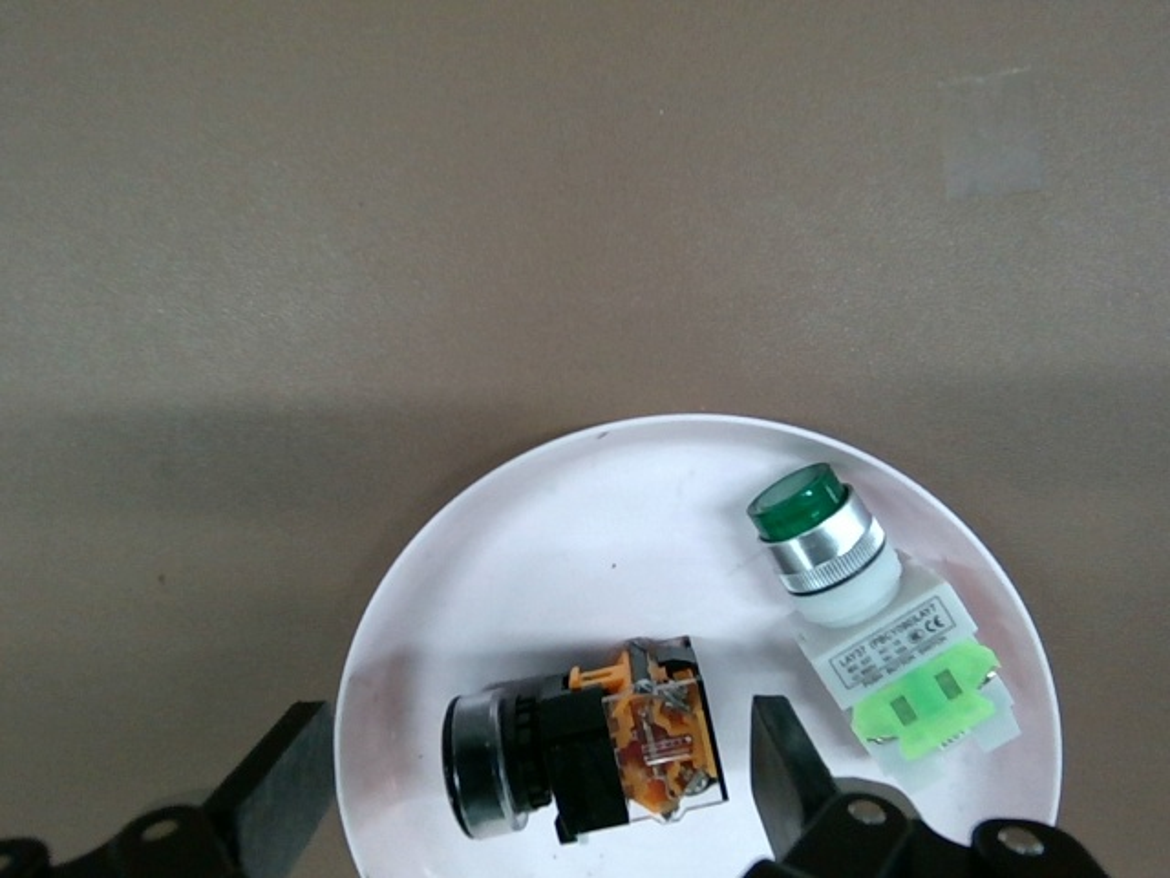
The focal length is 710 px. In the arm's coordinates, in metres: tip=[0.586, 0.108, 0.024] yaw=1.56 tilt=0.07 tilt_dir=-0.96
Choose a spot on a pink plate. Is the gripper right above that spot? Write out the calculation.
Pink plate: at (551, 551)
Going straight down, the gripper lands at: (553, 685)
Offset right in the picture ≈ -0.002 m
Offset up in the picture ≈ 0.030 m
Picture right, in the arm's axes = (cos(yaw), sin(yaw)) = (cos(1.56), sin(1.56)) = (0.011, 1.000)
Picture up, in the arm's axes = (-sin(yaw), cos(yaw)) = (-1.000, 0.011)
Move = offset right * picture right + offset up * picture up = -0.002 * (0.011, 1.000) + 0.030 * (-1.000, 0.011) = (-0.030, -0.002) m
Goal = tip + move = (0.586, 0.108) + (-0.030, -0.002) = (0.556, 0.106) m
Distance to move = sqrt((-0.030)^2 + (-0.002)^2) = 0.030 m
Lined up (within 0.02 m)? 0.030 >= 0.02, so no
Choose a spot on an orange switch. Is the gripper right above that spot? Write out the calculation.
Orange switch: at (585, 741)
Going straight down, the gripper lands at: (553, 685)
Offset right in the picture ≈ 0.008 m
Offset up in the picture ≈ -0.009 m
Picture right, in the arm's axes = (cos(yaw), sin(yaw)) = (cos(1.56), sin(1.56)) = (0.011, 1.000)
Picture up, in the arm's axes = (-sin(yaw), cos(yaw)) = (-1.000, 0.011)
Move = offset right * picture right + offset up * picture up = 0.008 * (0.011, 1.000) + (-0.009) * (-1.000, 0.011) = (0.009, 0.008) m
Goal = tip + move = (0.586, 0.108) + (0.009, 0.008) = (0.595, 0.116) m
Distance to move = sqrt(0.009^2 + 0.008^2) = 0.012 m
Lined up (within 0.02 m)? 0.012 < 0.02, so yes
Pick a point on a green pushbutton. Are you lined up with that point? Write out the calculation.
Green pushbutton: at (860, 613)
Going straight down, the gripper lands at: (553, 685)
Offset right in the picture ≈ 0.073 m
Offset up in the picture ≈ 0.022 m
Picture right, in the arm's axes = (cos(yaw), sin(yaw)) = (cos(1.56), sin(1.56)) = (0.011, 1.000)
Picture up, in the arm's axes = (-sin(yaw), cos(yaw)) = (-1.000, 0.011)
Move = offset right * picture right + offset up * picture up = 0.073 * (0.011, 1.000) + 0.022 * (-1.000, 0.011) = (-0.021, 0.073) m
Goal = tip + move = (0.586, 0.108) + (-0.021, 0.073) = (0.565, 0.181) m
Distance to move = sqrt((-0.021)^2 + 0.073^2) = 0.076 m
Lined up (within 0.02 m)? 0.076 >= 0.02, so no
